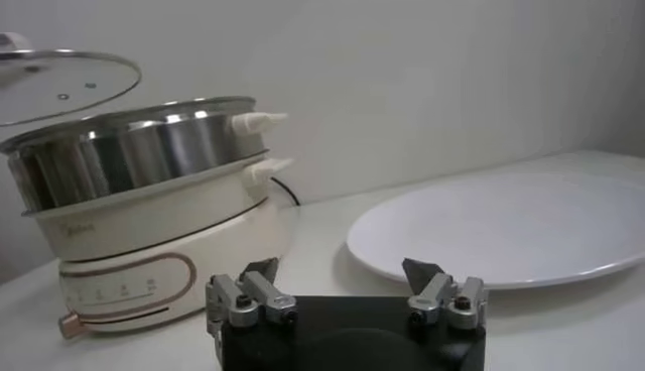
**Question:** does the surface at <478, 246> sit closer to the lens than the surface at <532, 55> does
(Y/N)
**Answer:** Y.

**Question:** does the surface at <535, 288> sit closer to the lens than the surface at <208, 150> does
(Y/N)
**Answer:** Y.

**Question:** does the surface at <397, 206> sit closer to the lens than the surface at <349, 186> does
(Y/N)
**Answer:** Y.

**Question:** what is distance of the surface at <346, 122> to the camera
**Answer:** 72.1 cm or so.

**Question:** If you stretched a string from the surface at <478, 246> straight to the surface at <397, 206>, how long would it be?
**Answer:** It's about 16.3 cm.

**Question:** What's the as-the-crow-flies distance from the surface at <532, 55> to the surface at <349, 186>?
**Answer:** Straight line: 45.1 cm.

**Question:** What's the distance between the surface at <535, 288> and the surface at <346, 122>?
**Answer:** roughly 52.3 cm

